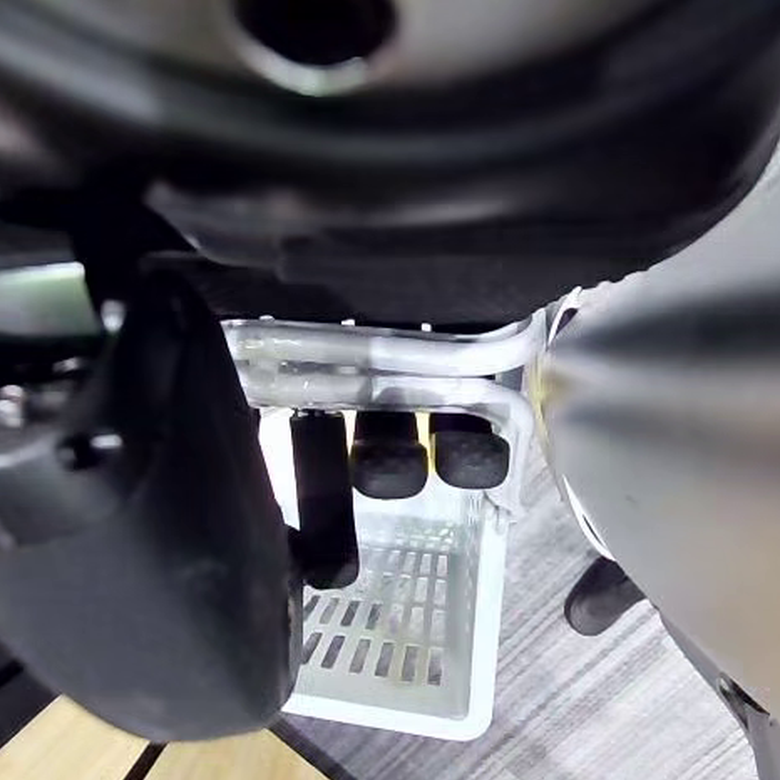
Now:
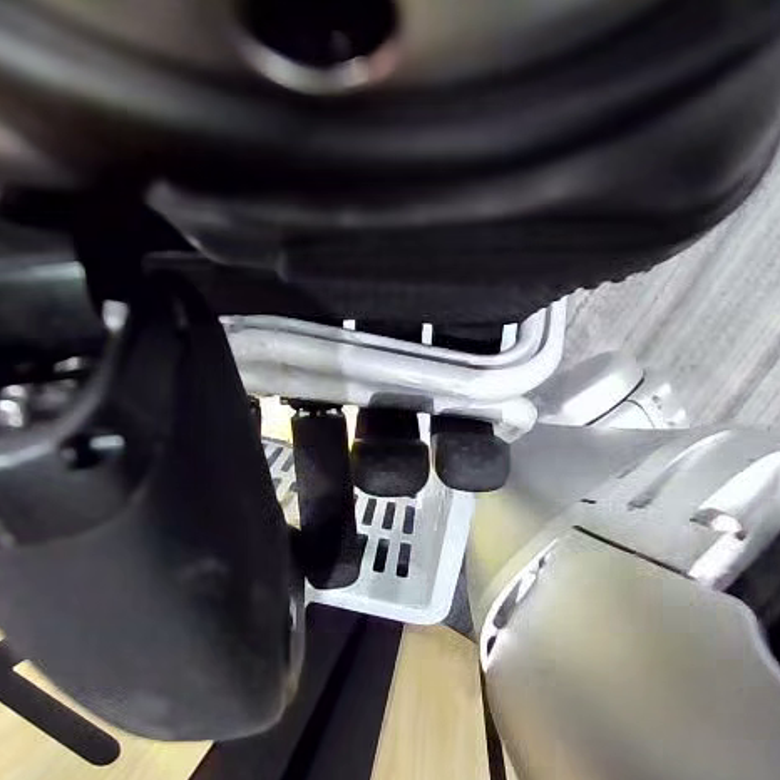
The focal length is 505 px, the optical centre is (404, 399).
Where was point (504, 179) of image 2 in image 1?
on the gripper
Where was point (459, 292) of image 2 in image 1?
on the gripper
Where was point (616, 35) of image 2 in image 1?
on the gripper
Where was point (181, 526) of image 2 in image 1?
on the gripper
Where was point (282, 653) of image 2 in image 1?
on the gripper
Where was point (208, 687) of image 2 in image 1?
on the gripper
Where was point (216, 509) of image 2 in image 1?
on the gripper
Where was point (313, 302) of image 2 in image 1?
on the gripper
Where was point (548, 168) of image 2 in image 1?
on the gripper
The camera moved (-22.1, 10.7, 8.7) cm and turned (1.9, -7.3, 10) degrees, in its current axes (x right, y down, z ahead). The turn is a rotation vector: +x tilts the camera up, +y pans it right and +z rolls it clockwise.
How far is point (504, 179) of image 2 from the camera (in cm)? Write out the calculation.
Match in image 1: it moves with the camera, so can't triangulate
Estimated depth ≈ 4.8 cm
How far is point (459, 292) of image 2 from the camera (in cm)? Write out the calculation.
Match in image 1: it moves with the camera, so can't triangulate
Estimated depth ≈ 6.4 cm
